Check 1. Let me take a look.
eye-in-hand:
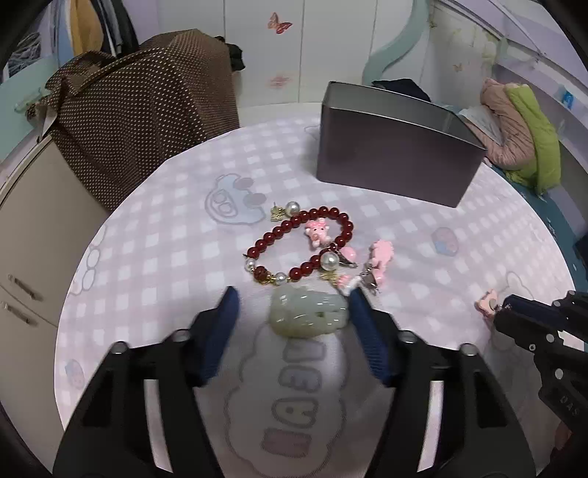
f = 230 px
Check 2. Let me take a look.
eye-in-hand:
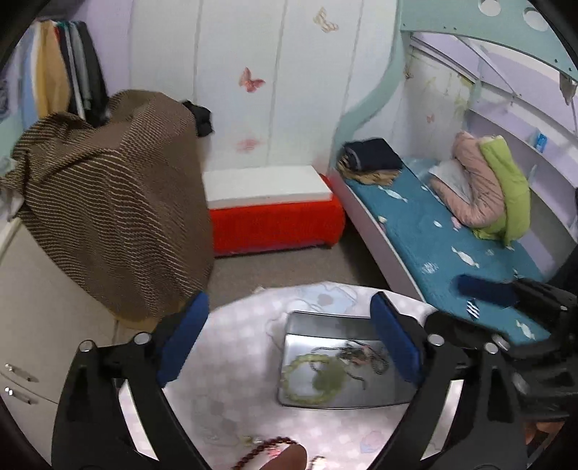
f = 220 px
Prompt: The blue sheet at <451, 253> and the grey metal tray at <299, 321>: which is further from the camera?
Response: The blue sheet

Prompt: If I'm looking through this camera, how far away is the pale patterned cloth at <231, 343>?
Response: About 232 mm

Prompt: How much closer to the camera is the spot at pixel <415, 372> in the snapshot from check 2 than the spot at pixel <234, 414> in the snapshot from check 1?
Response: 22 mm

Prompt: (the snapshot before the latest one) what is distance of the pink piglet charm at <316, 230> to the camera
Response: About 147 mm

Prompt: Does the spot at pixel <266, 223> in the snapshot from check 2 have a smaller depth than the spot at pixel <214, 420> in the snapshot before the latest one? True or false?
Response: False

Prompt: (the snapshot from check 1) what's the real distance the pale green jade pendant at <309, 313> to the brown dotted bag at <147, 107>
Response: About 559 mm

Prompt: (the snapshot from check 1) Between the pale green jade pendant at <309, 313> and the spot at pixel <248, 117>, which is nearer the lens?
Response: The pale green jade pendant at <309, 313>

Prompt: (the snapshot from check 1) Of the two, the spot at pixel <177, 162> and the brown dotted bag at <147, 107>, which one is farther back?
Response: The brown dotted bag at <147, 107>

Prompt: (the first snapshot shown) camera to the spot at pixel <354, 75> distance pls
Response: About 1025 mm

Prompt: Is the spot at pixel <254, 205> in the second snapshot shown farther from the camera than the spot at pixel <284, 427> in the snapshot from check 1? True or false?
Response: True

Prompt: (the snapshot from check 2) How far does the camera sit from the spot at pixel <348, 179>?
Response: About 1134 mm

